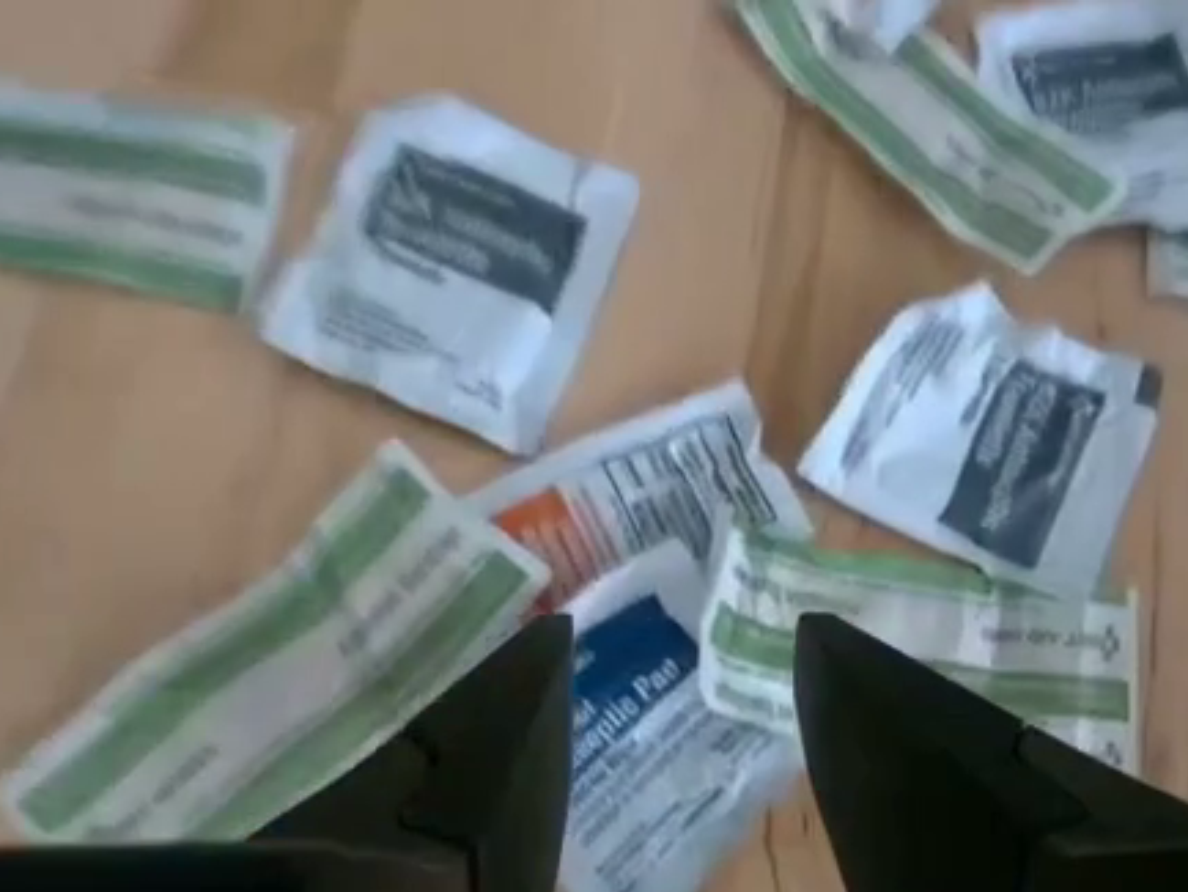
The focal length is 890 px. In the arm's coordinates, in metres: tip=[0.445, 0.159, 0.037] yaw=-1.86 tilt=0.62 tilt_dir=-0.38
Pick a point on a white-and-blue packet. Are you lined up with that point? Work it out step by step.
White-and-blue packet: at (637, 720)
Spot straight below the gripper: (665, 663)
Offset right in the image: about -0.003 m
Offset up in the image: about -0.009 m
Image right, in the arm's axes = (cos(yaw), sin(yaw)) = (cos(-1.86), sin(-1.86)) = (-0.285, -0.958)
Image up, in the arm's axes = (-sin(yaw), cos(yaw)) = (0.958, -0.285)
Move = offset right * image right + offset up * image up = -0.003 * (-0.285, -0.958) + (-0.009) * (0.958, -0.285) = (-0.008, 0.005) m
Target = tip + move = (0.445, 0.159) + (-0.008, 0.005) = (0.437, 0.164) m
Distance to move = sqrt((-0.008)^2 + 0.005^2) = 0.009 m
Lined up (within 0.02 m)? 0.009 < 0.02, so yes
